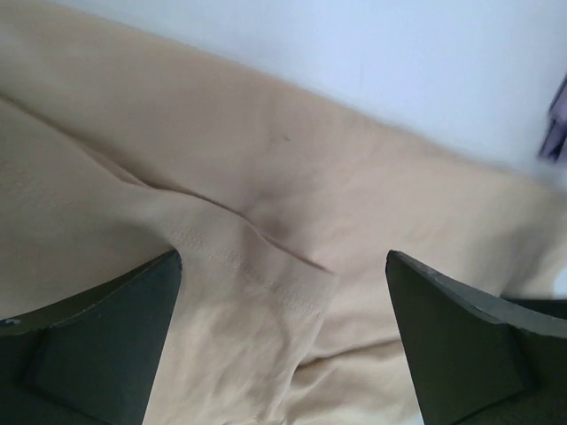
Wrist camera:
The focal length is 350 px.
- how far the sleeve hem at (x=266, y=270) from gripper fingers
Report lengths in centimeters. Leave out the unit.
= 3.1
